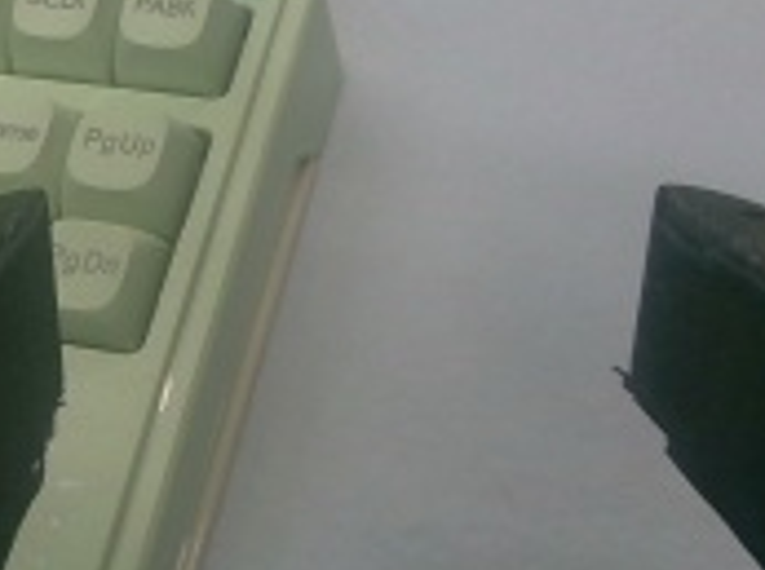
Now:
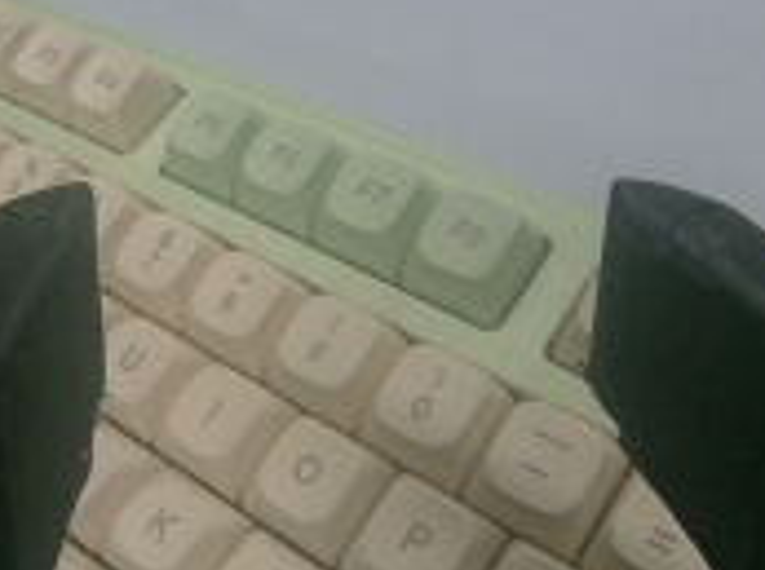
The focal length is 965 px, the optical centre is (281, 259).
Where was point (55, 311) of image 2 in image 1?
on the gripper
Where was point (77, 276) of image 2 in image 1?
on the gripper
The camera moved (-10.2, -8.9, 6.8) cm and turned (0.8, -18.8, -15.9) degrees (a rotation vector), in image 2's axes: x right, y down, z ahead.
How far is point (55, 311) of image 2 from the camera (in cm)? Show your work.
Match in image 1: it moves with the camera, so can't triangulate
Depth ≈ 8.4 cm
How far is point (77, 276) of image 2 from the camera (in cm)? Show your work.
Match in image 1: it moves with the camera, so can't triangulate
Depth ≈ 9.1 cm
